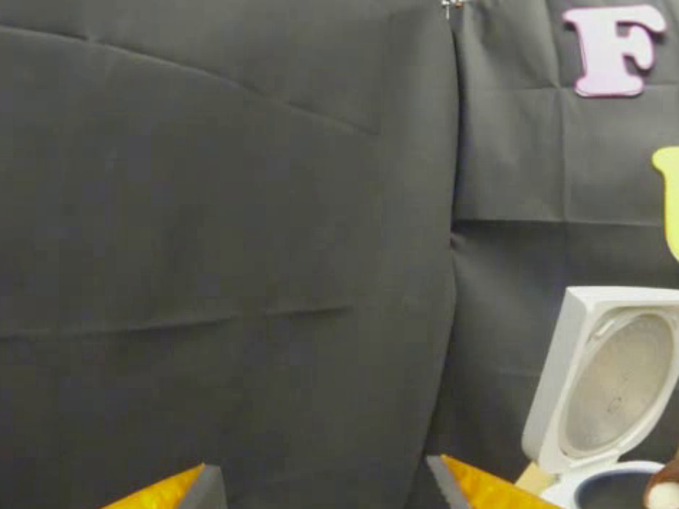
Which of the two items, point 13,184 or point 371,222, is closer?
point 13,184

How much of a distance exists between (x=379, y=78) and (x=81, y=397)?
0.956 meters

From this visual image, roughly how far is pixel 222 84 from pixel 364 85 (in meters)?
0.413

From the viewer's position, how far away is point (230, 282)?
2.322 ft

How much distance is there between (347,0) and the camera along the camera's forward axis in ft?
3.020

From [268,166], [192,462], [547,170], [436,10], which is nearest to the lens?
[192,462]

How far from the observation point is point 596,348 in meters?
0.443

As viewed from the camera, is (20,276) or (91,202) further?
(91,202)

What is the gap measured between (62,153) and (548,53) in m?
1.259

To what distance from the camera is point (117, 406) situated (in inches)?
21.51

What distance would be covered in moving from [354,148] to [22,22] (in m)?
0.700

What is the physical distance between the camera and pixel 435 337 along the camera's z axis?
3.825 feet

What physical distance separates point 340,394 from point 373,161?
57.7cm

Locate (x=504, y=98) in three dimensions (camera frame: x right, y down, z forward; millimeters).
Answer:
(478, -512, 1198)

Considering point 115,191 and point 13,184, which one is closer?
point 13,184

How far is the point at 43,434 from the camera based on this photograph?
45.8 cm

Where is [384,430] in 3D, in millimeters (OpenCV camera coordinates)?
(114, 484, 1036)

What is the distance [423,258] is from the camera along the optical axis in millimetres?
1126

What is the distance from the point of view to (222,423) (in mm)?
694

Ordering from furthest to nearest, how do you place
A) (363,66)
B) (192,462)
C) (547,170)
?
(547,170)
(363,66)
(192,462)

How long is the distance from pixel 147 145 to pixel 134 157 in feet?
0.089

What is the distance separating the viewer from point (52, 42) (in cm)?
43.5

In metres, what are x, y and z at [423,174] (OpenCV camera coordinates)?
(0.213, -0.229, 1.129)
